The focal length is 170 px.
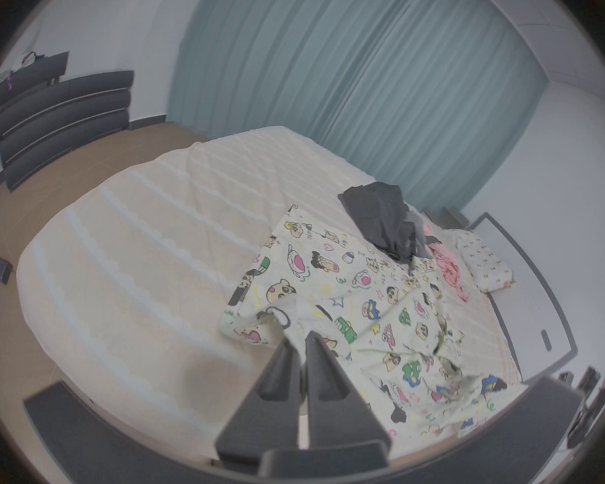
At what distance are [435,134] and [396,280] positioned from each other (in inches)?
63.61

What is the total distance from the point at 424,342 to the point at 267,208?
1.452ft

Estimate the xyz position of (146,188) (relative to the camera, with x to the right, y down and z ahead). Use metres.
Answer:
(-0.291, -0.101, 0.250)

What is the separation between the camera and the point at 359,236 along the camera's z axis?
47.7cm

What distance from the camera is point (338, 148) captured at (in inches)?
55.79

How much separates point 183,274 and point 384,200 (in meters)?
0.55

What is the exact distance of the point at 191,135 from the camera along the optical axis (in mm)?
1387

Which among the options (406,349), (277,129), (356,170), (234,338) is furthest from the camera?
(356,170)

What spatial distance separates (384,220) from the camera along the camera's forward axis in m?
0.48

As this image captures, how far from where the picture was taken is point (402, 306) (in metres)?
0.34

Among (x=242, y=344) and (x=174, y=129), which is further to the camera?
(x=174, y=129)

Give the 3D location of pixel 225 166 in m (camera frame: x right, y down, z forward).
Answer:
(-0.205, -0.203, 0.420)

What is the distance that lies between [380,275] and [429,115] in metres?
1.63

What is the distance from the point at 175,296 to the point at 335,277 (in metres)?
0.26

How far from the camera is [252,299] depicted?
211 millimetres

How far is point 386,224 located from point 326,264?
259mm

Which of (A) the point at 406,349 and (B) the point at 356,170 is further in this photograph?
(B) the point at 356,170

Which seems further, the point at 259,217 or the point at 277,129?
the point at 277,129

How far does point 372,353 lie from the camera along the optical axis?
22.7 centimetres

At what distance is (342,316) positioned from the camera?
9.81 inches

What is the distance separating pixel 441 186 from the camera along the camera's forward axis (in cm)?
145.8

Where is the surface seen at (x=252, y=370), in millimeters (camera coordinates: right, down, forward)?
(-54, 138, 157)

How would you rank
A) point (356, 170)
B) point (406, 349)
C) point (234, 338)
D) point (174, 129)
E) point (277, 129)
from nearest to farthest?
1. point (234, 338)
2. point (406, 349)
3. point (277, 129)
4. point (356, 170)
5. point (174, 129)
